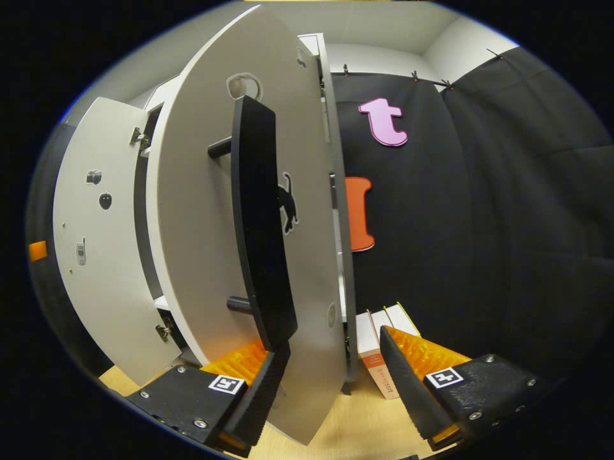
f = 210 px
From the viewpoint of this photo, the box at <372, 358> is 30 cm away.
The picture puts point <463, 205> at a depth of 65 cm.
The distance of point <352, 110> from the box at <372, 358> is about 99 cm.
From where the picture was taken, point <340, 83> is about 75 cm away.
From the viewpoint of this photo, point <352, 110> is 74 cm away.
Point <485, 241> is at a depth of 62 cm.
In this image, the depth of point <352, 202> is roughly 73 cm.
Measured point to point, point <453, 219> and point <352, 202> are 43 cm apart.
